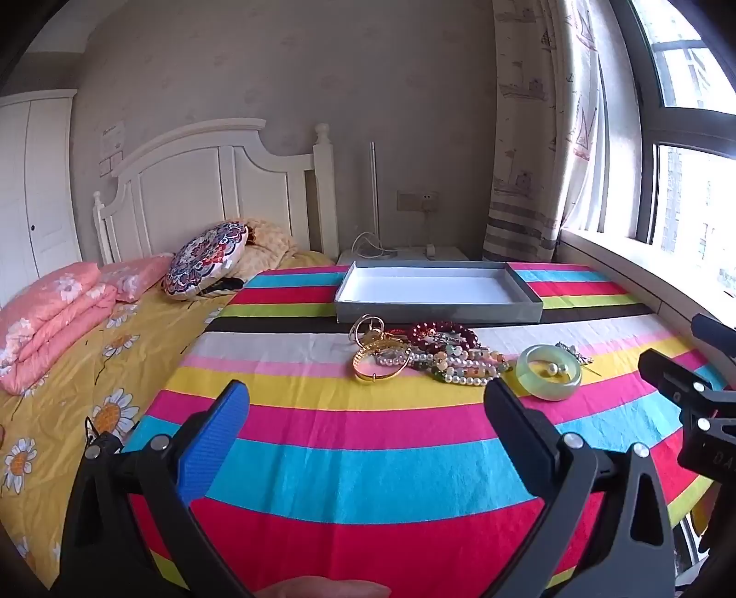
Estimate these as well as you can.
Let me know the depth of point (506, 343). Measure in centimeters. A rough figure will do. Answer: 32 cm
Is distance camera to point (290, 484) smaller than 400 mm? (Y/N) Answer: Y
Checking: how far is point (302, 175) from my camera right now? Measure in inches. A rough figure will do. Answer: 43 in
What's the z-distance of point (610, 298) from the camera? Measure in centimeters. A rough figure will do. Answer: 41 cm
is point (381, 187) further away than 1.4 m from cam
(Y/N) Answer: N
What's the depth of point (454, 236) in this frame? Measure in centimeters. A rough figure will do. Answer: 121 cm
